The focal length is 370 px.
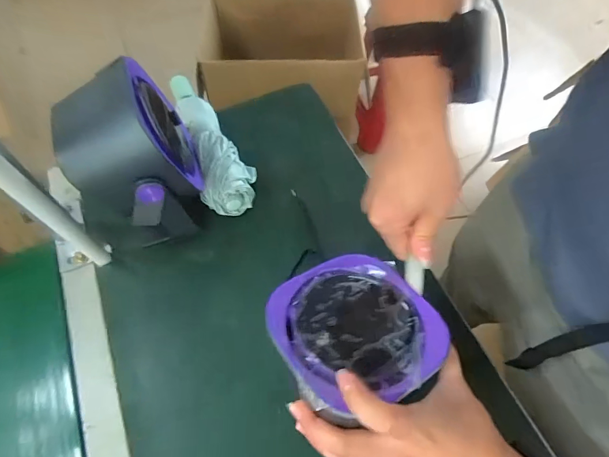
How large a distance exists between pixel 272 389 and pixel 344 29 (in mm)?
1658

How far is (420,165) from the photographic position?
0.300m

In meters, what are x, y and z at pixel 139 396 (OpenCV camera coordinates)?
(-0.184, 0.187, 0.414)

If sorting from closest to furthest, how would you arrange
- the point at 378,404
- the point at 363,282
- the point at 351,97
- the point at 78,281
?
1. the point at 378,404
2. the point at 363,282
3. the point at 78,281
4. the point at 351,97

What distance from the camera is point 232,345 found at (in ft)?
1.514

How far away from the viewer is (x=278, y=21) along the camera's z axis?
61.11 inches

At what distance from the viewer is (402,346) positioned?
1.018ft

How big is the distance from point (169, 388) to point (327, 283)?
228mm

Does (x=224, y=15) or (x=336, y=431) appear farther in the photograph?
(x=224, y=15)

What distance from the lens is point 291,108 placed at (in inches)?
24.65

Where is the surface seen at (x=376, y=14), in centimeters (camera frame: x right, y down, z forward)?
(8.2, -24.3, 42.3)

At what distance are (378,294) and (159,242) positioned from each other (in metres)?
0.302

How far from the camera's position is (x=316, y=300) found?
341mm

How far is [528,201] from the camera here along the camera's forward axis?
1.540ft

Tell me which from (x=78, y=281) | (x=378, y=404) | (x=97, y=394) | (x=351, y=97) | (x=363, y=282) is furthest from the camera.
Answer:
(x=351, y=97)

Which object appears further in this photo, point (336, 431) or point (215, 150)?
point (215, 150)

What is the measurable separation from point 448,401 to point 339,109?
4.062 ft

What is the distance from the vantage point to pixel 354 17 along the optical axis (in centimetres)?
163.5

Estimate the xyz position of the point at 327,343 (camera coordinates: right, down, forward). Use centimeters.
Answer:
(1.9, 9.6, 30.9)

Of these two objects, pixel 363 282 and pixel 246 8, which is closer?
pixel 363 282

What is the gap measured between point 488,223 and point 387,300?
1.028 feet

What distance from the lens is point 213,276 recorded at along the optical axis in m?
0.495

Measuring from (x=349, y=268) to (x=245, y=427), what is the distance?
0.687ft
